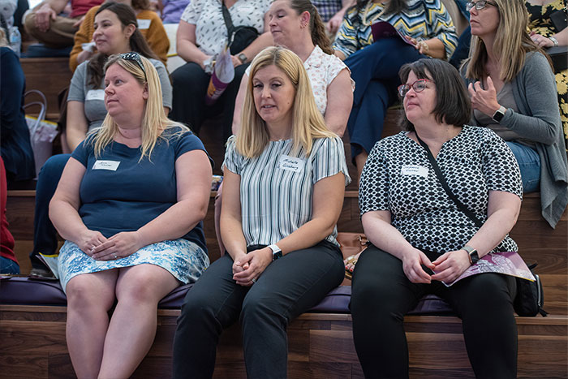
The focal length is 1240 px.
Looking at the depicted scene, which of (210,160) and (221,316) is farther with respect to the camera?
(210,160)

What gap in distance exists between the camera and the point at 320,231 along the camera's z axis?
4.23 metres

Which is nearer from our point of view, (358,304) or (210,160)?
(358,304)

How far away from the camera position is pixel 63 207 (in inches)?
181

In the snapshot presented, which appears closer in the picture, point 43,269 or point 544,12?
point 43,269

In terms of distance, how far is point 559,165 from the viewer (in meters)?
5.24

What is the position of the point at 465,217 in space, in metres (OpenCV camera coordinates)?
(0.59, 0.09, 4.05)

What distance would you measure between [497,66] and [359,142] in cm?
84

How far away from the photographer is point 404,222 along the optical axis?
4.19m

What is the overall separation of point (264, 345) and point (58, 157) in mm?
1863

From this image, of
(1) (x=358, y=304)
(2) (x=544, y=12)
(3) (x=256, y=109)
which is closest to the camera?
(1) (x=358, y=304)

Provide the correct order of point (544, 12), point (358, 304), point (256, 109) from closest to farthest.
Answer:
point (358, 304) → point (256, 109) → point (544, 12)

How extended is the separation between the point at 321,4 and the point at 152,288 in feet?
15.2

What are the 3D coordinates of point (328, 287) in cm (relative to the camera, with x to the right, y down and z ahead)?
(15, 33, 418)

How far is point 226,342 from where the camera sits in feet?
13.8

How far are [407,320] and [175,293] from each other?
820 millimetres

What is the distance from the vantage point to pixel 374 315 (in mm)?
3719

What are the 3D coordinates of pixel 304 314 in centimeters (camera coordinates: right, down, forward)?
(7, 41, 411)

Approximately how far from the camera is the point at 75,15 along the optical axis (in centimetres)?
887

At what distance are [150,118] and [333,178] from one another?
880 mm

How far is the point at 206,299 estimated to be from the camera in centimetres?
384

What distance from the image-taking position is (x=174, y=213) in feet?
14.5

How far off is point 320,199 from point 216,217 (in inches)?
26.5
